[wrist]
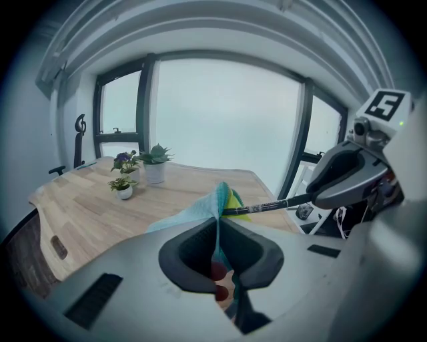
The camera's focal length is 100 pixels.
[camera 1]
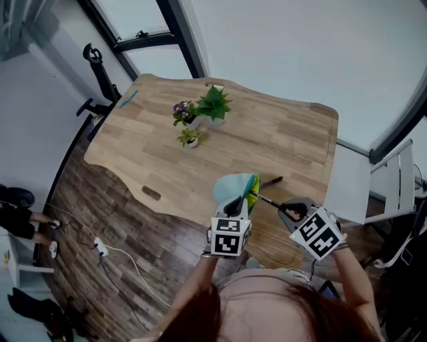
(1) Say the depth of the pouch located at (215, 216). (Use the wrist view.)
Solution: 9.5 centimeters
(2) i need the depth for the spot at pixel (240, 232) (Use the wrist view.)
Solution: 5.8 centimeters
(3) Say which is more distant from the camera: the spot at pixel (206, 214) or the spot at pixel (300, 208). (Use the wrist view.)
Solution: the spot at pixel (300, 208)
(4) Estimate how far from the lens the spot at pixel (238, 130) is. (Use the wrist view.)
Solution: 93.7 centimeters
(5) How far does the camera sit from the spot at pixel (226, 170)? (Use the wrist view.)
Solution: 67.3 centimeters
